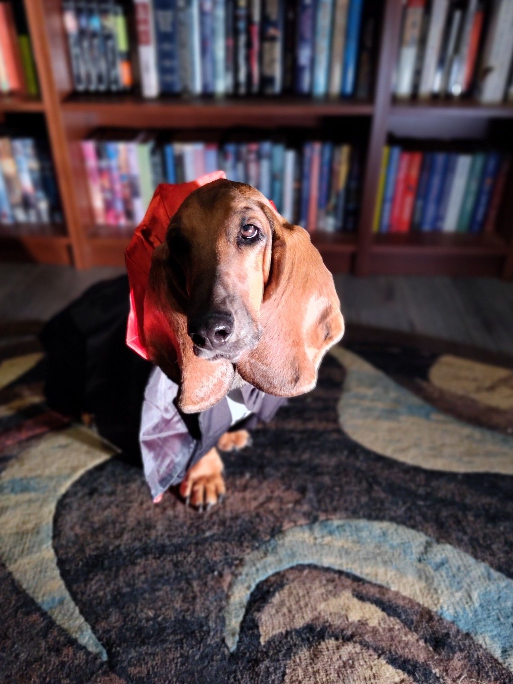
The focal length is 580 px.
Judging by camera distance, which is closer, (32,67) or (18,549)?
(18,549)

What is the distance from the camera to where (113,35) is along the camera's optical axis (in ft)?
5.69

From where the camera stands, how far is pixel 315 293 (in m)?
0.74

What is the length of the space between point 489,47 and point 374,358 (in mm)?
958

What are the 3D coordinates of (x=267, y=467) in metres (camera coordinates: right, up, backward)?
(0.02, -0.26, -1.20)

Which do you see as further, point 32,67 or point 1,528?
point 32,67

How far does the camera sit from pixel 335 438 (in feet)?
4.18

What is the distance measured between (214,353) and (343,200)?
136cm

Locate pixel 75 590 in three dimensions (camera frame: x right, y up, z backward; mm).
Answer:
(-304, -418, -971)

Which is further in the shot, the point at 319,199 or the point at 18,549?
the point at 319,199

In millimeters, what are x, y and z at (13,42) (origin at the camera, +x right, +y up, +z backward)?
(-743, 916, -1770)

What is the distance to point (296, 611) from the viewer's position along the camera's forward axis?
3.09 ft

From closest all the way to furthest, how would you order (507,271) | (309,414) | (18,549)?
(18,549), (309,414), (507,271)

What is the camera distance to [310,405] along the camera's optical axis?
4.48 ft

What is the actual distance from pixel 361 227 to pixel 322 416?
2.60 feet

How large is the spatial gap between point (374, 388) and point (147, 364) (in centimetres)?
66

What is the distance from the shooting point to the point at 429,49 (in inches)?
66.2

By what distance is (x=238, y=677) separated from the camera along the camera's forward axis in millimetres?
854

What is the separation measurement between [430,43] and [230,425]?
132 centimetres

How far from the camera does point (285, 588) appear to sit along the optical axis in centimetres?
98

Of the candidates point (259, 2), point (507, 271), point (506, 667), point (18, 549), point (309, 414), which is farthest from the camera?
point (507, 271)

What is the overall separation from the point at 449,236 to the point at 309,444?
1065 mm

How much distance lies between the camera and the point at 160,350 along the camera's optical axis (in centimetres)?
78
